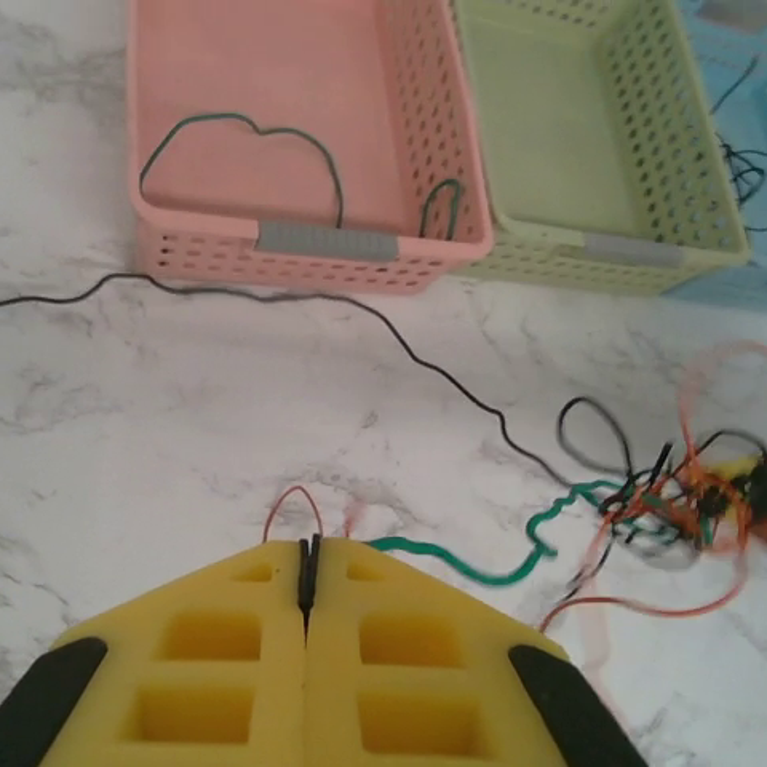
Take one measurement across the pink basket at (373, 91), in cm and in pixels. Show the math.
Physical size ≈ 22.1 cm
Edges: (131, 147), (476, 147)
Size in pixels = 476 − 131 = 345 px
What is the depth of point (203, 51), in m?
0.448
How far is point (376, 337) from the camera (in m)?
0.419
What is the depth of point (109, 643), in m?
0.065
